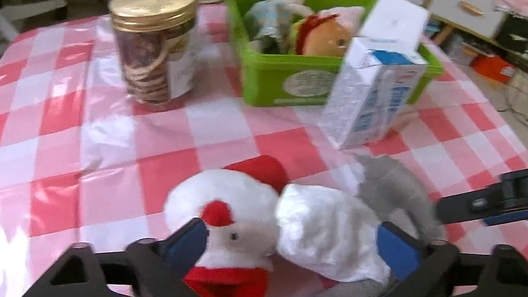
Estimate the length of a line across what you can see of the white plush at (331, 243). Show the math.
True size ≈ 5.6 cm
Endpoints: (329, 278), (336, 189)
Apparent size = √((336 - 329)² + (278 - 189)²) = 89 px
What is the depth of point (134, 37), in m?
0.217
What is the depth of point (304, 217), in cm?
16.5
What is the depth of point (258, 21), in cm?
33.8
